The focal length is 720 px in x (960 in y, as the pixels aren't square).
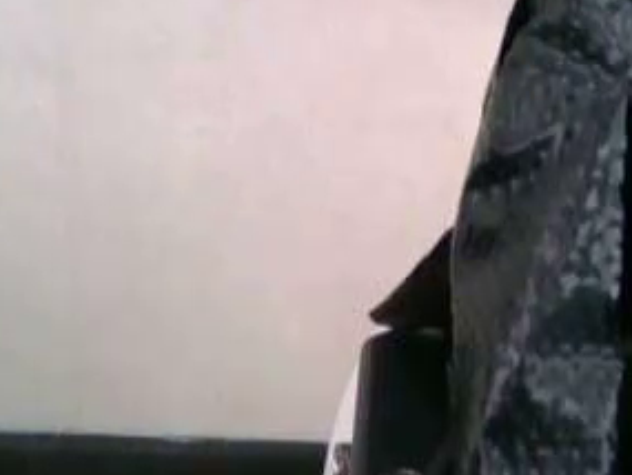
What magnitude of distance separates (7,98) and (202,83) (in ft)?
0.349

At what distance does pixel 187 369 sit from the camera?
521 mm

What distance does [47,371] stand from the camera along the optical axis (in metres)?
0.514

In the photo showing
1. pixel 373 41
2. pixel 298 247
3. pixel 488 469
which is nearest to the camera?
pixel 488 469

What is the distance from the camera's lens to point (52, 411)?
531 millimetres

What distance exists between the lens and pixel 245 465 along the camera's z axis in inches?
22.15

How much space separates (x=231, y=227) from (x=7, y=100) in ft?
0.444

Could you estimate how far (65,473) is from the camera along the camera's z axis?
1.800 ft

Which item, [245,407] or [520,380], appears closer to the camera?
[520,380]

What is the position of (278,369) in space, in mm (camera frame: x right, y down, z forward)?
(-26, 73, 527)

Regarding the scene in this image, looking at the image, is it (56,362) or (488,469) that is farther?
(56,362)

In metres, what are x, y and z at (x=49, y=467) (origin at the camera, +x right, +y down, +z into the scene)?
(-0.194, 0.128, 0.545)

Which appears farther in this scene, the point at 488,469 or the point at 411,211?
the point at 411,211

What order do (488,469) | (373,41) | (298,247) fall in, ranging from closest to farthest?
(488,469)
(373,41)
(298,247)

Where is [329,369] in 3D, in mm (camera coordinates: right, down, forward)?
(11, 74, 530)

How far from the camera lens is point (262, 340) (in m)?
0.514

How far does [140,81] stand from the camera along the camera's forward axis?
425 mm

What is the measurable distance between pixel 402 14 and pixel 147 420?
0.290 metres

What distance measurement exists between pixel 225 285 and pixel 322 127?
0.109 meters

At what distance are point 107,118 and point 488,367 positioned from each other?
38.1 centimetres

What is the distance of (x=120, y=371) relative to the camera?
0.519 meters

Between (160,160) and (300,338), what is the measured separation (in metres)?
0.137

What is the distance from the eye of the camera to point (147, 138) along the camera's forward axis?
44.1 centimetres
